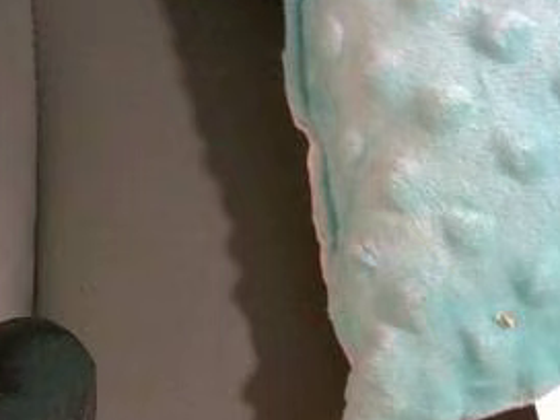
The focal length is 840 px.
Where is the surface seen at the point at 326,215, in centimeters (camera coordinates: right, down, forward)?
(1.2, 0.2, 22.6)

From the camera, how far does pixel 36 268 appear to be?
10.30 inches

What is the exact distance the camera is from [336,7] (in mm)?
217

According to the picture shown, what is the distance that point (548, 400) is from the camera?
0.213 metres

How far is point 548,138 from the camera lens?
0.633 ft

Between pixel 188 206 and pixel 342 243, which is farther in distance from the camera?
pixel 188 206

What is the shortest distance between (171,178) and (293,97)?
0.051m

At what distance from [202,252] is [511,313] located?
100mm

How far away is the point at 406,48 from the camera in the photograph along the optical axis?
0.662 ft

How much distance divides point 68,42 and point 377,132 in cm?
12.6

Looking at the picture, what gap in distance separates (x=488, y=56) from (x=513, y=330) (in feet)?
0.212

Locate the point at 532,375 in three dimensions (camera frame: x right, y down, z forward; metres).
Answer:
(0.062, 0.041, 0.202)

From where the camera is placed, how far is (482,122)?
0.640ft

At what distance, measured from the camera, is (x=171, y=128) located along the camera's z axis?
0.895 feet

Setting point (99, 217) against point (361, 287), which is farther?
point (99, 217)

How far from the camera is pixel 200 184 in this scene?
0.872ft

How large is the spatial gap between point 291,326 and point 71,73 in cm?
11.0

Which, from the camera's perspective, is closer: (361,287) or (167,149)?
(361,287)

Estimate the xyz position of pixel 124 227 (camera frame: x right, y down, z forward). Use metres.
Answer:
(-0.048, 0.006, 0.263)

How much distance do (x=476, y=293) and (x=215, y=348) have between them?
86 mm

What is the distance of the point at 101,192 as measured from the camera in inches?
10.50
